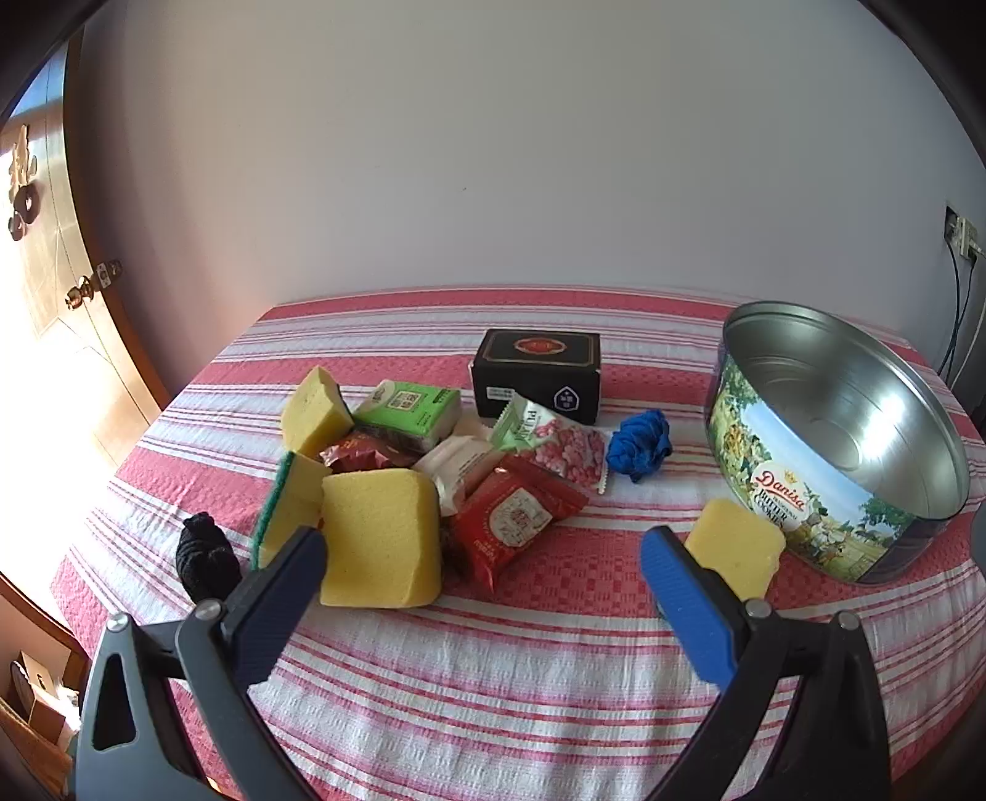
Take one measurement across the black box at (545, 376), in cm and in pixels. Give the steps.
True span ~ 8.4 cm
Opposite edges: (470, 374), (600, 379)
Apparent span = sqrt((600 - 470)**2 + (379 - 374)**2) = 130 px
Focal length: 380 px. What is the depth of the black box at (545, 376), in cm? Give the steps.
Depth = focal length * true span / apparent span = 380 * 8.4 / 130 = 24.6 cm
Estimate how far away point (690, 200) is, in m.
0.337
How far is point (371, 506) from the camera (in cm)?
17.2
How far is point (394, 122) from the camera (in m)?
0.330
